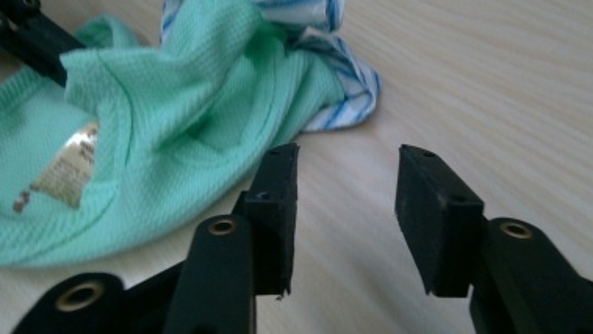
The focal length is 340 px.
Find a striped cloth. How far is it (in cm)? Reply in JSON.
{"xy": [299, 0], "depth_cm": 14.4}
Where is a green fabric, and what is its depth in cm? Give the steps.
Pixel: (197, 102)
Opposite edges: (77, 52), (192, 217)
Size in pixels = sqrt((192 - 77)^2 + (217 - 52)^2) = 201 px
Physical size ≈ 8.4 cm
Depth = focal length * physical size / size in pixels = 340 * 8.4 / 201 = 14.2 cm
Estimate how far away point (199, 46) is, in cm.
14.6
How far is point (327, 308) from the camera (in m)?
0.131
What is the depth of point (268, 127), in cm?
16.1
